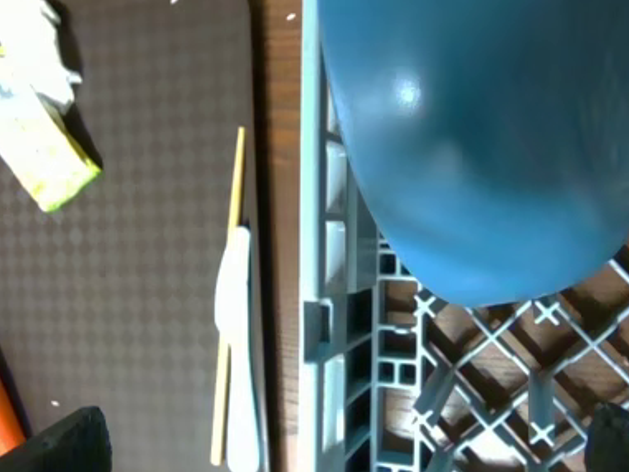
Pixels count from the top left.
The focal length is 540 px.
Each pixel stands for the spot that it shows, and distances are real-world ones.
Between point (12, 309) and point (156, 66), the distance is 23.9 cm.
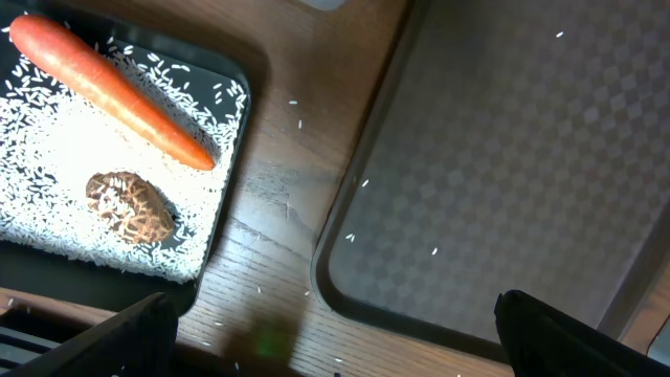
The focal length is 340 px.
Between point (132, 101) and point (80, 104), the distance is 4.5 cm.
